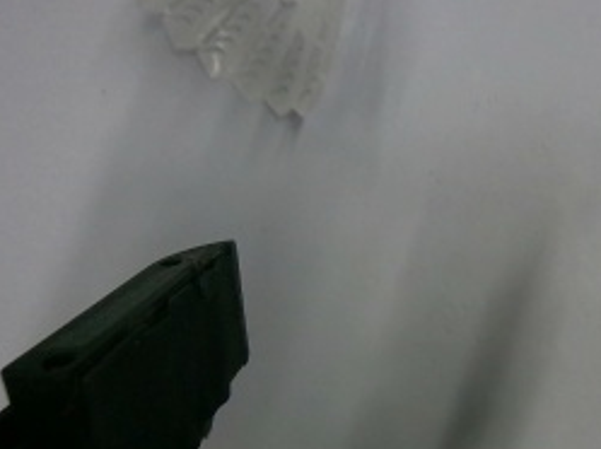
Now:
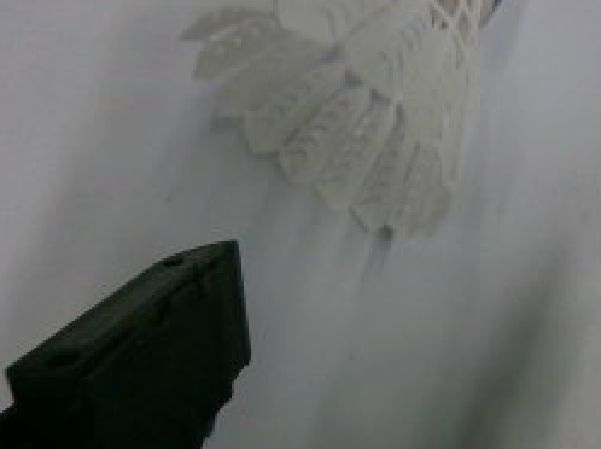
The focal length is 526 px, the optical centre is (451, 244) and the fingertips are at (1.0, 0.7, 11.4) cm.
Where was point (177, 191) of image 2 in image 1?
[108, 83]
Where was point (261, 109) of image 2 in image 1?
[179, 7]
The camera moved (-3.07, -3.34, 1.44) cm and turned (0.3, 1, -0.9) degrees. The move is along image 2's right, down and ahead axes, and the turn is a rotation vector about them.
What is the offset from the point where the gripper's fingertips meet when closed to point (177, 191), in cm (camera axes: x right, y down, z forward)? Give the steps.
Same point in image 1: (108, 83)
Lens distortion: small
Without the rotation = (108, 83) rotated by (-0.3, -1, 0.9) degrees = (98, 79)
Shift in y = 79 − 191 = -112 px
Pixels from centre = 79 − 244 = -165 px
Depth = (focal length × move down − pixels from centre × move ahead) ÷ shift = (526 × (-3.34) − (-165) × 1.44) ÷ (-112) = (-1756.84 − (-237.6)) ÷ (-112) = -1519.24 ÷ (-112) = 13.6 cm
Right of the camera = (x − centre x) × depth ÷ focal length = (177 − 451) × 13.6 ÷ 526 = -7.1 cm
Down from the camera = (y − centre y) × depth ÷ focal length = (191 − 244) × 13.6 ÷ 526 = -1.4 cm
Offset = (right, down, depth) − fingertips = (-7.1, -1.4, 13.6) − (1.0, 0.7, 11.4) = (-8.1, -2.1, 2.2) cm
Would the fingertips close on that exact spot? no
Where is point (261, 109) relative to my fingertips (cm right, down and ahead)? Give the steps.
Same point in image 1: (179, 7)
Lens distortion: small
Without the rotation = (179, 7) rotated by (-0.3, -1, 0.9) degrees = (172, 4)
Shift in y = 4 − 109 = -105 px
Pixels from centre = 4 − 244 = -240 px
Depth = (focal length × move down − pixels from centre × move ahead) ÷ shift = (526 × (-3.34) − (-240) × 1.44) ÷ (-105) = (-1756.84 − (-345.6)) ÷ (-105) = -1411.24 ÷ (-105) = 13.4 cm
Right of the camera = (x − centre x) × depth ÷ focal length = (261 − 451) × 13.4 ÷ 526 = -4.8 cm
Down from the camera = (y − centre y) × depth ÷ focal length = (109 − 244) × 13.4 ÷ 526 = -3.4 cm
Offset = (right, down, depth) − fingertips = (-4.8, -3.4, 13.4) − (1.0, 0.7, 11.4) = (-5.8, -4.1, 2.0) cm
Would the fingertips close on that exact spot? no
